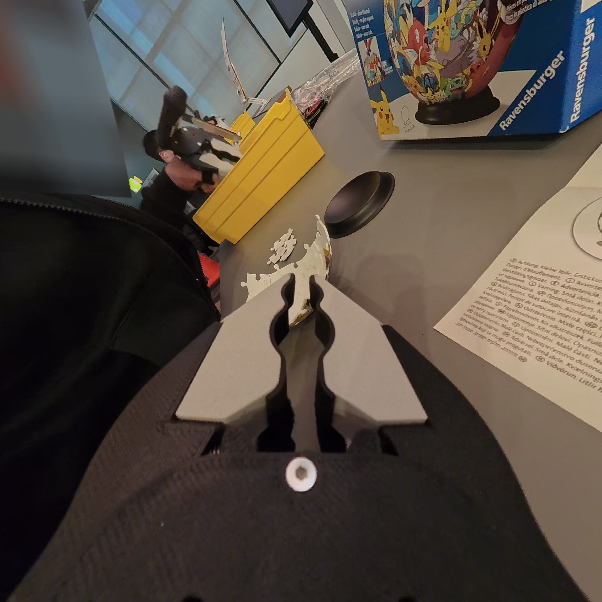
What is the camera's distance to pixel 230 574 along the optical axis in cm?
3.8

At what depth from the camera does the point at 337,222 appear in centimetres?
27.2

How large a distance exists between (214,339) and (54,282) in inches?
8.56

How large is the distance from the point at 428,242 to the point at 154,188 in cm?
57.3

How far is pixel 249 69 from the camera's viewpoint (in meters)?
4.003

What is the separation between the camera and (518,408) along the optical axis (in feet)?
0.349

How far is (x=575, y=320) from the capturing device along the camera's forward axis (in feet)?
0.353

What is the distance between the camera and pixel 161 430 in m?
0.060

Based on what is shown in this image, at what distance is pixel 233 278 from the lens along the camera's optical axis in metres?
0.459

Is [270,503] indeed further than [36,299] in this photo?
No

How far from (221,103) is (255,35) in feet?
3.356

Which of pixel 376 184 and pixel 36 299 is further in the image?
pixel 376 184

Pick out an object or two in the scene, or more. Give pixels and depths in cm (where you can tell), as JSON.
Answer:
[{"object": "instruction sheet", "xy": [537, 293], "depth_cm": 12.2}, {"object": "dark jacket", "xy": [97, 293], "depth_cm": 23.9}, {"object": "partly built puzzle ball", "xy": [317, 257]}, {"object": "black ball stand", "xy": [358, 202], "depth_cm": 26.3}, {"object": "yellow bin", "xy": [260, 182], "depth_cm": 47.5}, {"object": "puzzle box", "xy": [488, 65], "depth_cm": 15.6}]

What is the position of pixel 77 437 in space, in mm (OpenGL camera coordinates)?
(-184, -113, -208)

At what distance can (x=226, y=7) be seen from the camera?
3.555 metres

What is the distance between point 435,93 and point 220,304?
389 mm

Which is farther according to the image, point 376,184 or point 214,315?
point 214,315

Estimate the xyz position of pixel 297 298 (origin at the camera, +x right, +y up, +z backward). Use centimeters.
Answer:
(-0.3, 0.2, -23.5)
